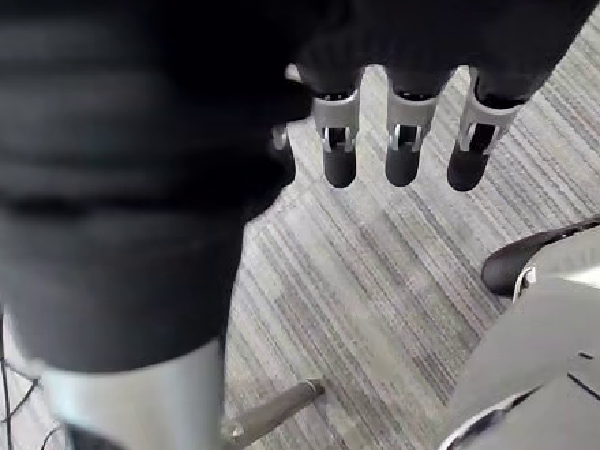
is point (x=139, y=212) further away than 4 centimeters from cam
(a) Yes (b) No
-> (a)
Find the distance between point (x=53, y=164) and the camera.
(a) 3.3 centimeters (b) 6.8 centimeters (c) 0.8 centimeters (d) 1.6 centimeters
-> (b)
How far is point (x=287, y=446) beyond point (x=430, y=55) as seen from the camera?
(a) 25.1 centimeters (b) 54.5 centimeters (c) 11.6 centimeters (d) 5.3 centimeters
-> (b)
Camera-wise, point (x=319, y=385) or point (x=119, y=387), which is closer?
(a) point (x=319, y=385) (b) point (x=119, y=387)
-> (b)
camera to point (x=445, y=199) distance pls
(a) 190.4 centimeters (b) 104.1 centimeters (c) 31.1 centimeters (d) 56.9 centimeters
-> (d)
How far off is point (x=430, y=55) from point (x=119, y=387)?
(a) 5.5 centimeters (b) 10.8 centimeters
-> (b)
